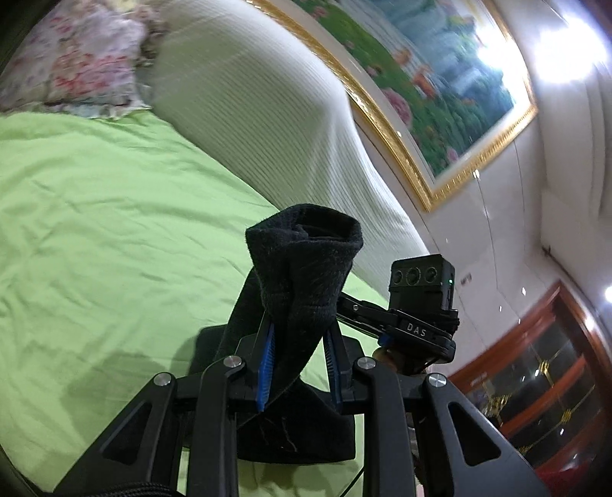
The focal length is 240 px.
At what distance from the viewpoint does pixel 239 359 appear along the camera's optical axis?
78mm

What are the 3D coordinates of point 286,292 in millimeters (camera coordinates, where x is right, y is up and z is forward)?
(-6, -14, 94)

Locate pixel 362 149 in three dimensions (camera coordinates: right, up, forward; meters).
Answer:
(0.200, 0.352, 0.706)

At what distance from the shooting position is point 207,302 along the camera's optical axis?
1.128 feet

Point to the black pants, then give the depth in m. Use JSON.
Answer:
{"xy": [302, 275], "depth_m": 0.089}

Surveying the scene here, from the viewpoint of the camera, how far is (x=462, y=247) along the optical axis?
1.38m

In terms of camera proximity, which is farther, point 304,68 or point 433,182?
point 433,182

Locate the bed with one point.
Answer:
[96, 214]

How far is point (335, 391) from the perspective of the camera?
69 millimetres

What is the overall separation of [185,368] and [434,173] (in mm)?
1284

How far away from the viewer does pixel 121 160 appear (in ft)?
1.06

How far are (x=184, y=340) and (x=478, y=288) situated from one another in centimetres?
226.0

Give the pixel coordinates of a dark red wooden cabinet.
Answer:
[536, 382]

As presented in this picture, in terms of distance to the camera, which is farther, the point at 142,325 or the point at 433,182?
the point at 433,182

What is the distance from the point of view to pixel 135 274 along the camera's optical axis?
10.87 inches

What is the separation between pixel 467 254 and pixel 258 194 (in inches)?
62.23

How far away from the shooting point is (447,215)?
1201mm

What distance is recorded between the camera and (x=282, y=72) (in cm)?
47.0

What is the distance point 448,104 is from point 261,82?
93.1cm

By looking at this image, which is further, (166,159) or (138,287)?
(166,159)
